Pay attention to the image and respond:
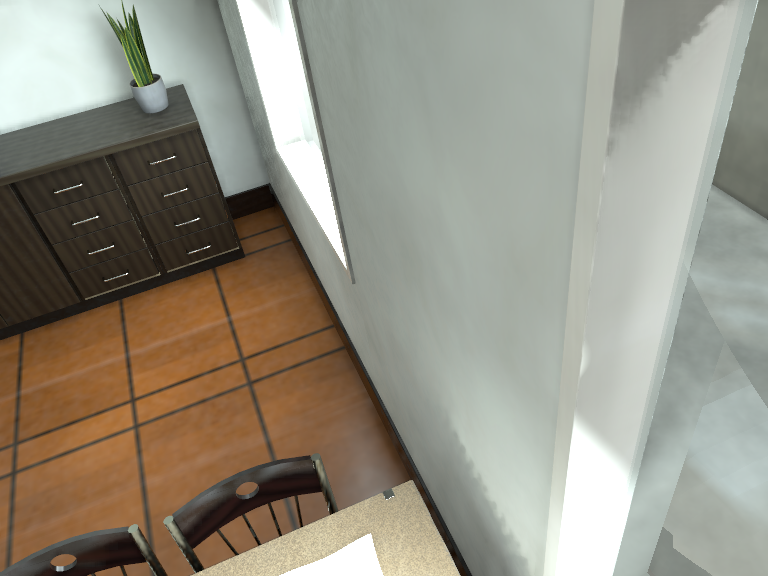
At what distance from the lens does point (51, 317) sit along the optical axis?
3258mm

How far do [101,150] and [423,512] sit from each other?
218.1 cm

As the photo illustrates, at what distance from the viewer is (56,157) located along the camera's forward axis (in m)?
2.77

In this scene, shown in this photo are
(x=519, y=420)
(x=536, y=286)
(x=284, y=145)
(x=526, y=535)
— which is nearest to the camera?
(x=536, y=286)

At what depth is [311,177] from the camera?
8.349 feet

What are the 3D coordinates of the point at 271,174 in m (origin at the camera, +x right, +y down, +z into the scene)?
(-0.611, -0.617, 3.481)

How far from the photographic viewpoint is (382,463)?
242.1 centimetres

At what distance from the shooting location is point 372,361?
233.8cm

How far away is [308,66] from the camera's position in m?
1.60

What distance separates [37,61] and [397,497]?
263.3cm

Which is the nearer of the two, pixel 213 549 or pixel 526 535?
pixel 526 535

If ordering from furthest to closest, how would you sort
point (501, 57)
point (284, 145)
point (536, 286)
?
point (284, 145)
point (536, 286)
point (501, 57)

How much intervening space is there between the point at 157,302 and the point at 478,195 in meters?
2.75

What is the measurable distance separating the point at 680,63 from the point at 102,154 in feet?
9.00

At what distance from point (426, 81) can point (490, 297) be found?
1.076 ft

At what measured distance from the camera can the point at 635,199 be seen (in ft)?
1.96

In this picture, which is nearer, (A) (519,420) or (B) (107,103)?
(A) (519,420)

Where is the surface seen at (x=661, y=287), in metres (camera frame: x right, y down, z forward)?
(0.303, -0.001, 0.700)

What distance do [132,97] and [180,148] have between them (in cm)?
48.4

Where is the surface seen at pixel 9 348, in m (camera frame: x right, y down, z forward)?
(-1.856, 0.300, 3.175)

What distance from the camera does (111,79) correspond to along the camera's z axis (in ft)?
10.10

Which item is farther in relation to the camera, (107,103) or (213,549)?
(107,103)

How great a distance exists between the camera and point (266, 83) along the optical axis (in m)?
2.58
